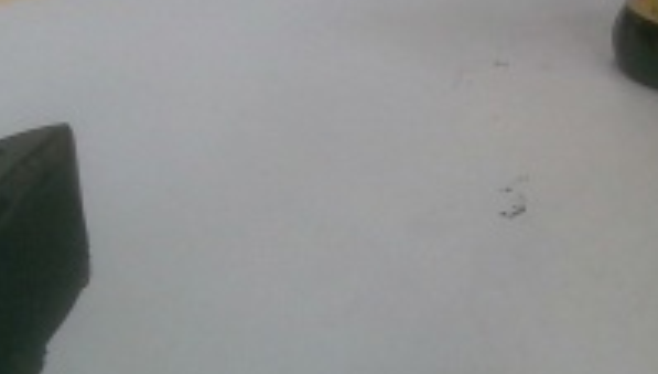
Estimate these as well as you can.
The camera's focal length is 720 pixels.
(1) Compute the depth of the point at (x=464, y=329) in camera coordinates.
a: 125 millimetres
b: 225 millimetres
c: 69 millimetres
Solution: b
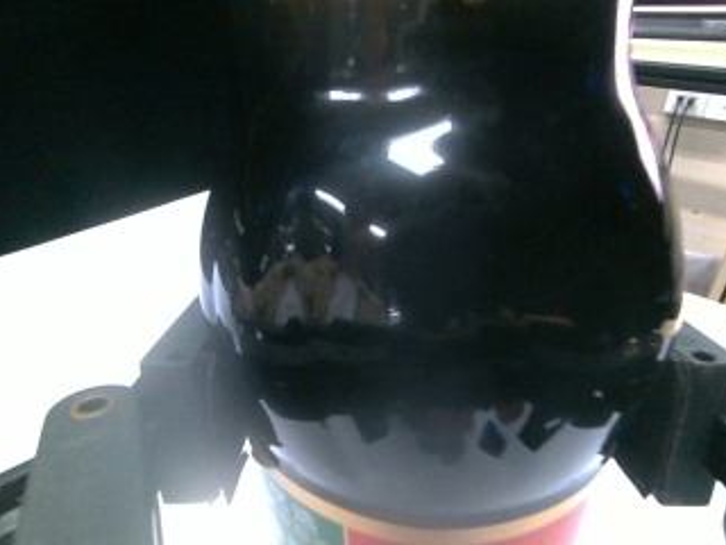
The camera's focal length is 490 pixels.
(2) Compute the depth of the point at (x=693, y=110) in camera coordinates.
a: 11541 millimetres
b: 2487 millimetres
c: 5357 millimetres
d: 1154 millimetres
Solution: d
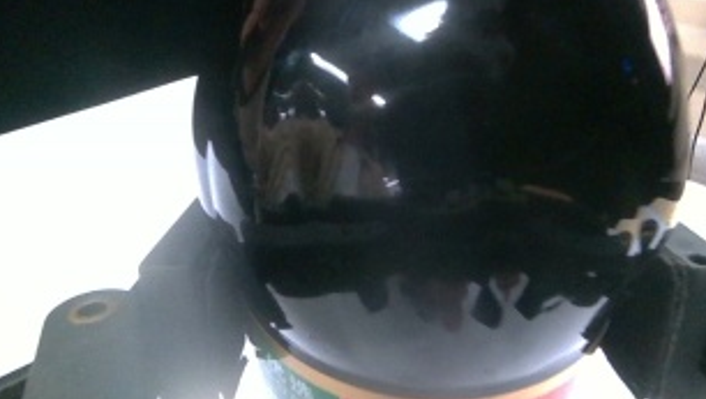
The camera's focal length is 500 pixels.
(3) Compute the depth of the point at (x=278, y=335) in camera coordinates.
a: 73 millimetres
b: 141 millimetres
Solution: a
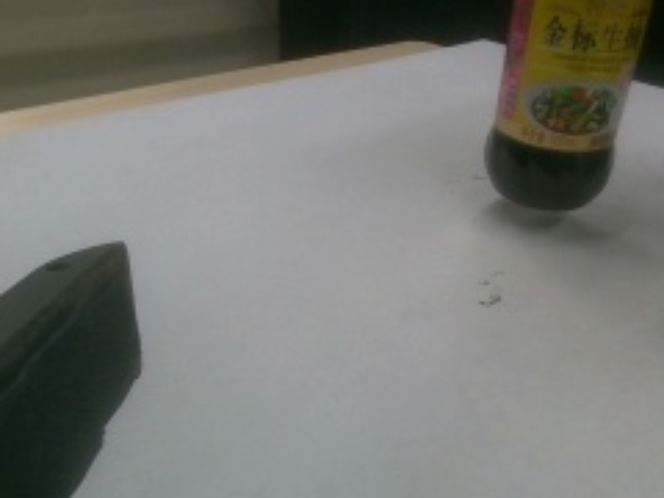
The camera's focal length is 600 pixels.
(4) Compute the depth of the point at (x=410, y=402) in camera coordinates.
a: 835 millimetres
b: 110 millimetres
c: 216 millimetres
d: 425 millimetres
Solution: c
